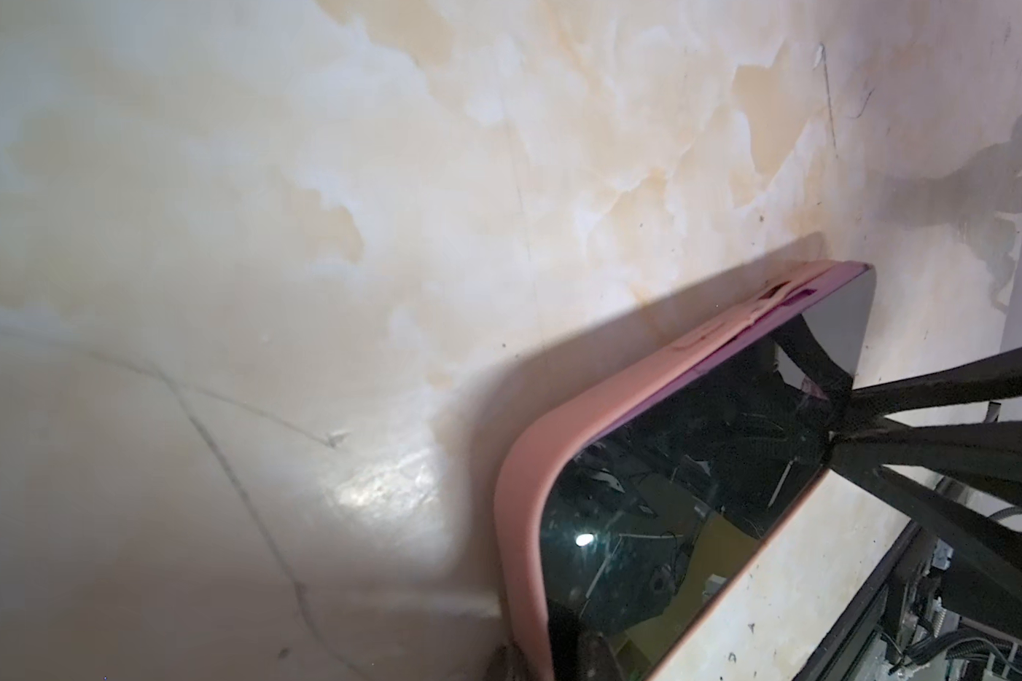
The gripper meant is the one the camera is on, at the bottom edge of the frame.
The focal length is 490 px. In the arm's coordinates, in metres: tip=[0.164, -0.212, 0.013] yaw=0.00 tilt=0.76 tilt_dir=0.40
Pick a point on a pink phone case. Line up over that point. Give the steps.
Pink phone case: at (524, 507)
Where the gripper would land: (542, 677)
Gap right in the picture ≈ -0.006 m
Gap up in the picture ≈ 0.036 m
Picture right, in the arm's axes = (cos(yaw), sin(yaw)) = (cos(0.00), sin(0.00)) = (1.000, 0.000)
Picture up, in the arm's axes = (-sin(yaw), cos(yaw)) = (0.000, 1.000)
Move = gap right · picture right + gap up · picture up = -0.006 · (1.000, 0.000) + 0.036 · (0.000, 1.000) = (-0.006, 0.036) m
New position = tip + move = (0.164, -0.212) + (-0.006, 0.036) = (0.158, -0.176) m
Length of the move = √((-0.006)² + 0.036²) = 0.036 m
Lined up before moving (within 0.02 m)? 0.036 ≥ 0.02, so no
